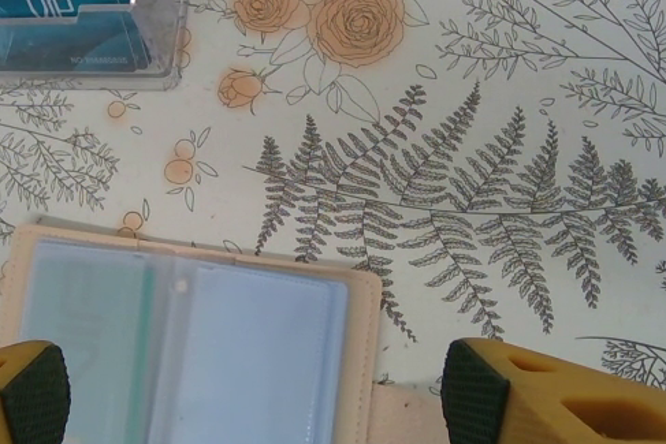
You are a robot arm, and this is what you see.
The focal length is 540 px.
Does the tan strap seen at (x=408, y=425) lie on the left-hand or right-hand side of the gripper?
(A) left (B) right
B

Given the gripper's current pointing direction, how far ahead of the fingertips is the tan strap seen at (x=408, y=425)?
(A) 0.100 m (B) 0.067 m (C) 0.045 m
B

